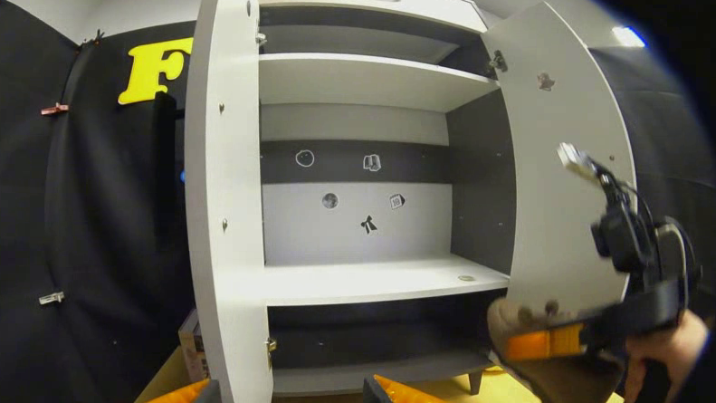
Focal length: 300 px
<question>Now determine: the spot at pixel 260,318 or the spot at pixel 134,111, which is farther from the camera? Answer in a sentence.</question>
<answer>Measured from the camera, the farther of the spot at pixel 260,318 and the spot at pixel 134,111 is the spot at pixel 134,111.</answer>
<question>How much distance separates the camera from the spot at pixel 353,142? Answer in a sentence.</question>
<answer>Looking through the camera, the spot at pixel 353,142 is about 71.4 cm away.</answer>
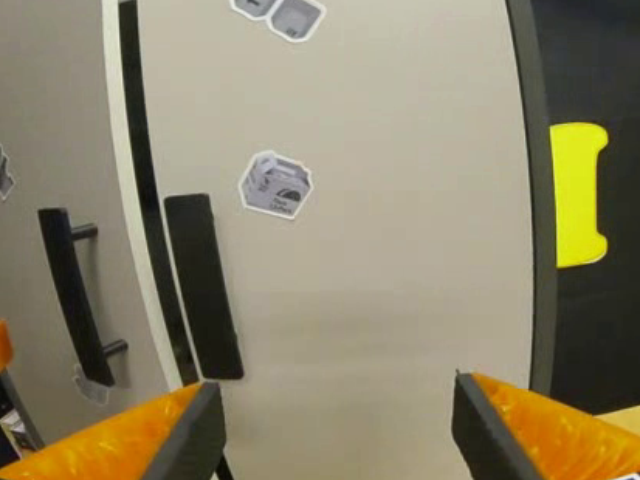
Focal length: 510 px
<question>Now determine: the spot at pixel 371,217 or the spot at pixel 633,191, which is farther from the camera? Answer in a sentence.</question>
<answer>Measured from the camera, the farther of the spot at pixel 371,217 and the spot at pixel 633,191 is the spot at pixel 633,191.</answer>
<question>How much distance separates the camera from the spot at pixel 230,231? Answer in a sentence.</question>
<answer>Looking through the camera, the spot at pixel 230,231 is about 33.8 cm away.</answer>
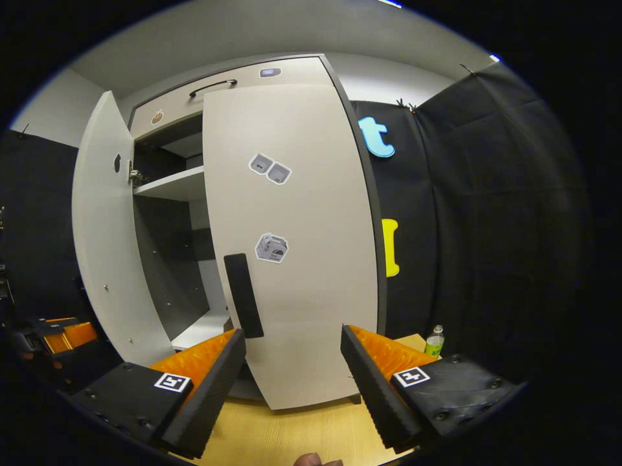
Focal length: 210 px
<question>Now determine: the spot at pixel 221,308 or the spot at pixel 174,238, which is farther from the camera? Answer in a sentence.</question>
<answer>Measured from the camera, the farther of the spot at pixel 221,308 and the spot at pixel 174,238 is the spot at pixel 221,308.</answer>
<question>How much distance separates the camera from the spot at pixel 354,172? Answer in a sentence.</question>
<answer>Looking through the camera, the spot at pixel 354,172 is about 32.5 cm away.</answer>
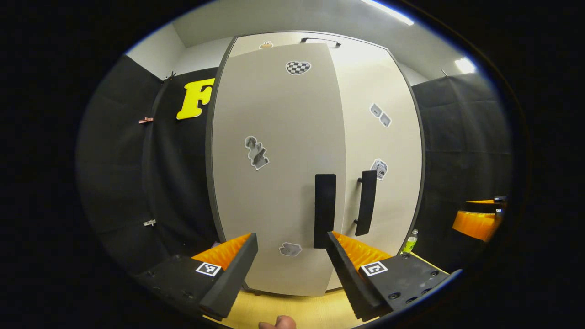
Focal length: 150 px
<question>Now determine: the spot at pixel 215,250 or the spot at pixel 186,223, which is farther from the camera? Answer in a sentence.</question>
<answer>Measured from the camera, the farther of the spot at pixel 215,250 and the spot at pixel 186,223 is the spot at pixel 186,223.</answer>
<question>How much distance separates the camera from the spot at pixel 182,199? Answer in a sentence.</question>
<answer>Looking through the camera, the spot at pixel 182,199 is about 66.8 cm away.</answer>
